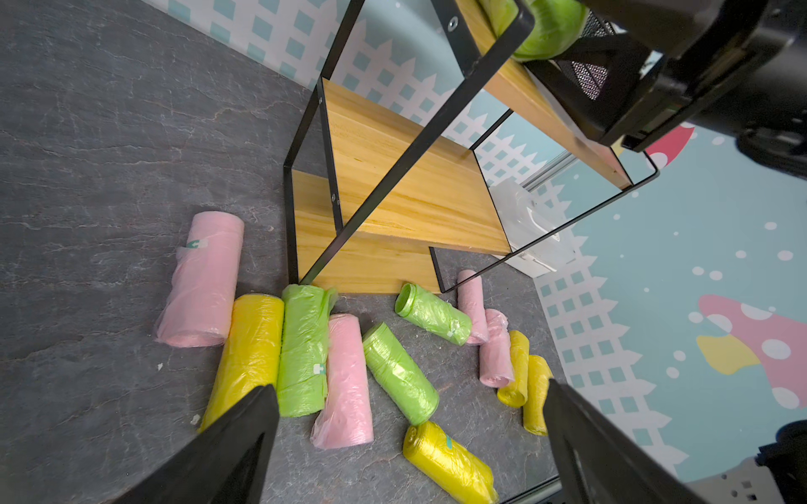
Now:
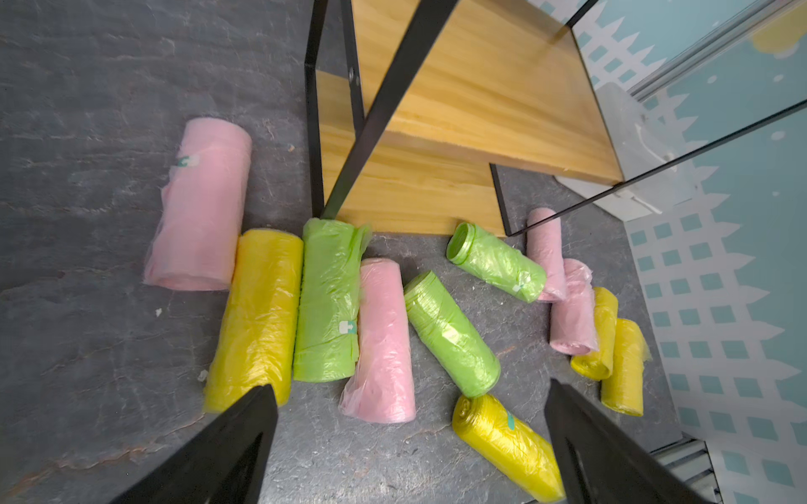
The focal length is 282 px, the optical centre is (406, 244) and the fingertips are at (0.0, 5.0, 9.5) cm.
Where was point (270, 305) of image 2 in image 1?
[260, 353]
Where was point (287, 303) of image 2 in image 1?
[272, 351]
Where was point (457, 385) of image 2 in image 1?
[406, 416]
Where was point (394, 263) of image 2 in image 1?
[354, 317]
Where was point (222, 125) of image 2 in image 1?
[225, 216]
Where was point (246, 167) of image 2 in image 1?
[240, 246]
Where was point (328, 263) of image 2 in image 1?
[304, 318]
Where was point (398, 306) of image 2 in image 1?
[358, 350]
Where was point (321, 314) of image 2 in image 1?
[298, 359]
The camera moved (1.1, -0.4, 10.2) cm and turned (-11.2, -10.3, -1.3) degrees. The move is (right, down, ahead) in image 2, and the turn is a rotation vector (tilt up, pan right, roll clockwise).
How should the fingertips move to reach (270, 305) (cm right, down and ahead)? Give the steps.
Same point in image 1: (260, 353)
Lens distortion: small
Corrected for the turn = (260, 353) rotated by (11.2, 10.3, 1.3) degrees = (323, 286)
Parallax in x = 323 - 270 = 53 px
Pixels from centre = 323 - 406 = -83 px
Depth = (focal length · move right - pixels from centre · move ahead) / parallax = (282 · 1.1 - (-83) · 10.2) / 53 = (310.2 - (-846.6)) / 53 = 1156.8 / 53 = 21.8 cm
Right of the camera ≈ -10.6 cm
Down from the camera ≈ 4.4 cm
From the fingertips = (right, down, depth) - fingertips = (-10.6, 4.4, 21.8) - (0.0, 5.0, 9.5) = (-10.6, -0.6, 12.3) cm
Would closing now pinch that exact spot? no
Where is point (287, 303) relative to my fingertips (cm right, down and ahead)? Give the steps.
Same point in image 1: (272, 351)
Lens distortion: small
Corrected for the turn = (272, 351) rotated by (11.2, 10.3, 1.3) degrees = (333, 285)
Parallax in x = 333 - 287 = 46 px
Pixels from centre = 333 - 406 = -73 px
Depth = (focal length · move right - pixels from centre · move ahead) / parallax = (282 · 1.1 - (-73) · 10.2) / 46 = (310.2 - (-744.6)) / 46 = 1054.8 / 46 = 22.9 cm
Right of the camera ≈ -9.8 cm
Down from the camera ≈ 4.5 cm
From the fingertips = (right, down, depth) - fingertips = (-9.8, 4.5, 22.9) - (0.0, 5.0, 9.5) = (-9.8, -0.5, 13.4) cm
Would closing now pinch that exact spot? no
